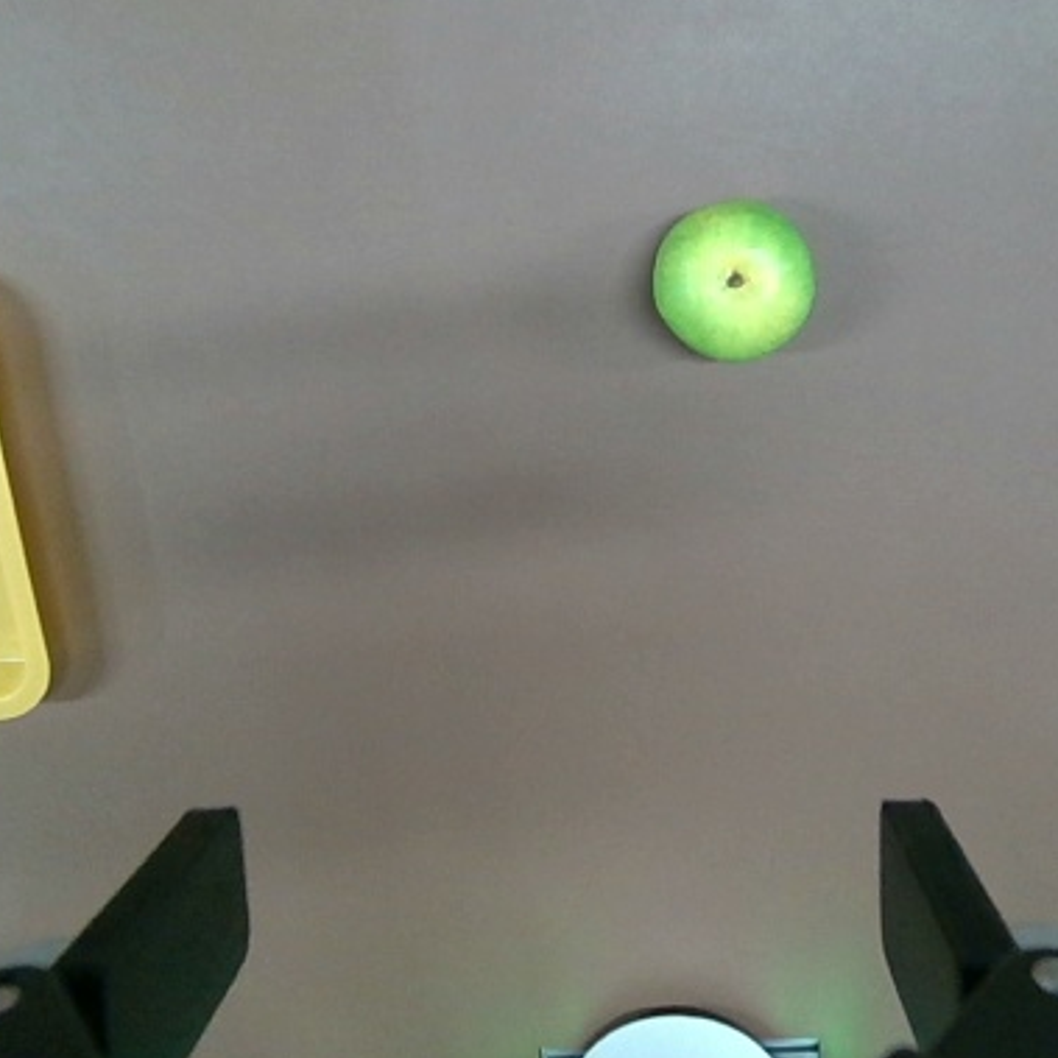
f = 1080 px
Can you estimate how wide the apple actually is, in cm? Measured across, the apple comes to 7.7 centimeters.
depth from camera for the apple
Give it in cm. The photo places the apple at a depth of 51.3 centimeters.
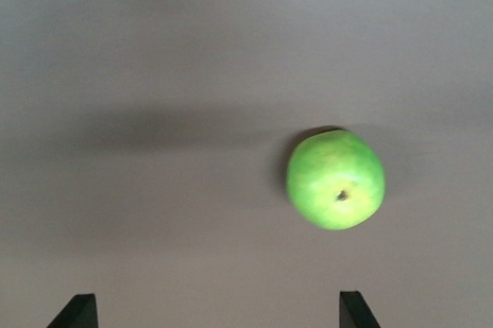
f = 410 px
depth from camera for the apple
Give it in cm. The photo places the apple at a depth of 31.2 centimeters.
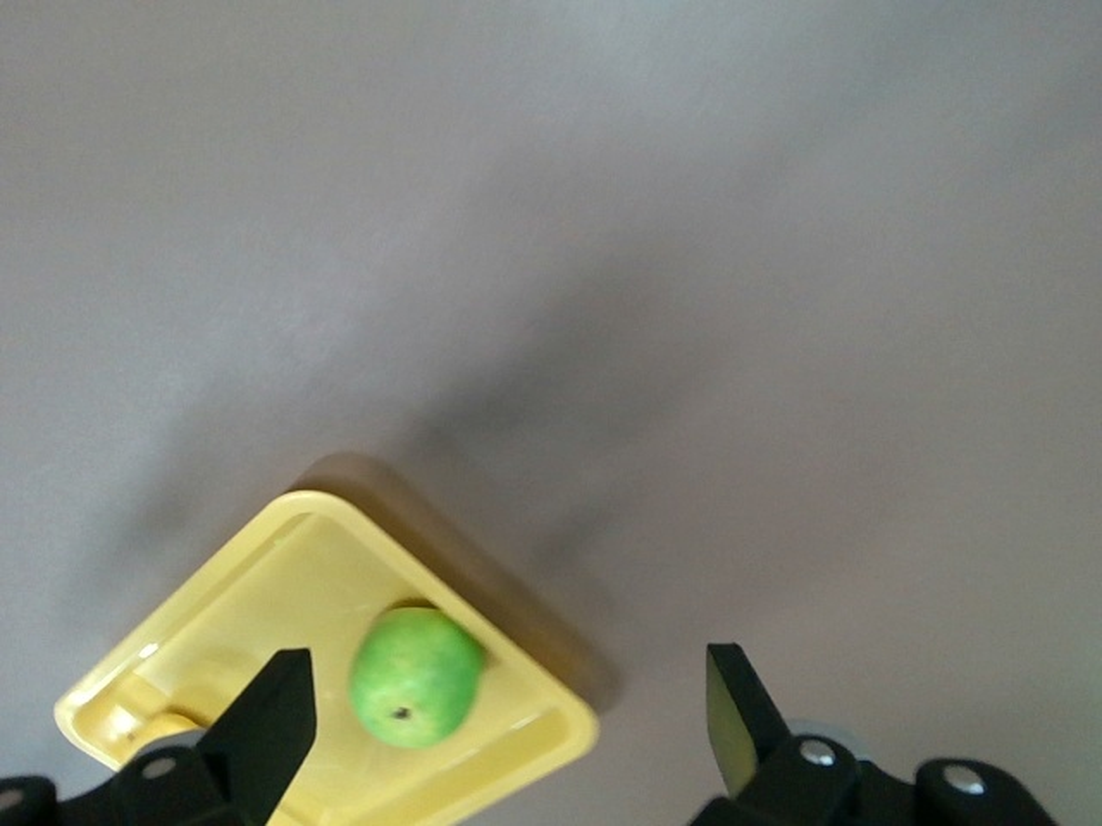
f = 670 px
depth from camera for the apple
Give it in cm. The photo places the apple at a depth of 38.8 centimeters.
